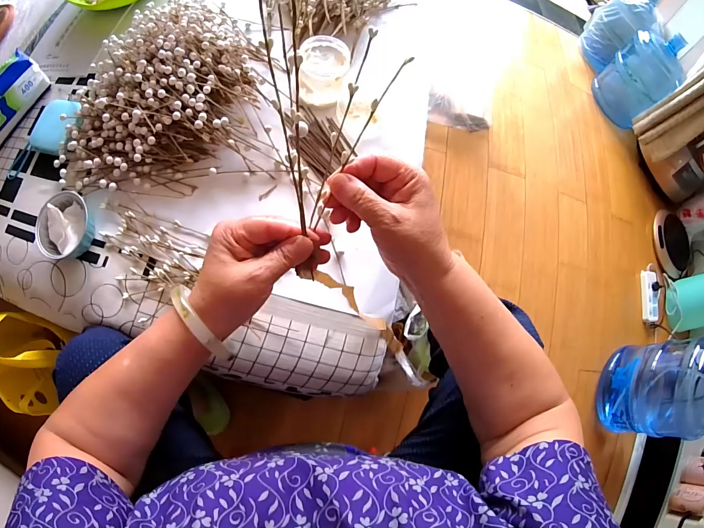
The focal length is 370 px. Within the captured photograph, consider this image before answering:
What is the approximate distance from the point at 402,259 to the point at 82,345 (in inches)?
12.77

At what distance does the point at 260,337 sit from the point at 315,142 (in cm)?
24.4

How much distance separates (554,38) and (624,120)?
45.2 cm

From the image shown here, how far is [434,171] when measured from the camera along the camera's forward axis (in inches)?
35.96

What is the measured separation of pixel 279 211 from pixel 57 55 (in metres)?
0.499

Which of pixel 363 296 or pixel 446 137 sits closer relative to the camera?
pixel 363 296

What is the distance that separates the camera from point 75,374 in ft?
0.904

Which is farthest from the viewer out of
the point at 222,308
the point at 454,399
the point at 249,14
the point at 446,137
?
the point at 446,137

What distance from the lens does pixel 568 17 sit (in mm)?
1299

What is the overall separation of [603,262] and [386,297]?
92.0cm

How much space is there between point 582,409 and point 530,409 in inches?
31.07

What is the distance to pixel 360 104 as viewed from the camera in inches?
18.21

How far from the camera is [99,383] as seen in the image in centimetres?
23.8

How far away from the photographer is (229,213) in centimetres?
40.3

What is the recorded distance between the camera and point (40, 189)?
35.1 centimetres

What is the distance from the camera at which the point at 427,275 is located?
28.7cm

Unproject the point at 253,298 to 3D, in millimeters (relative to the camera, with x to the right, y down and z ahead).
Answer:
(-74, 27, 273)

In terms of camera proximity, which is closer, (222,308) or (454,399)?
(222,308)

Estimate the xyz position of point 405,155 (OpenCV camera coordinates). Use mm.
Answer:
(70, -139, 459)

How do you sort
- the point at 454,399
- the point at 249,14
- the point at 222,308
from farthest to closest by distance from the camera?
the point at 249,14 > the point at 454,399 > the point at 222,308

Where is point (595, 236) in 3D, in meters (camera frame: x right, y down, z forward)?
(0.768, -0.067, 0.972)

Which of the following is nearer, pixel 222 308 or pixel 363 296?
pixel 222 308

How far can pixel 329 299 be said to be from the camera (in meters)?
0.401
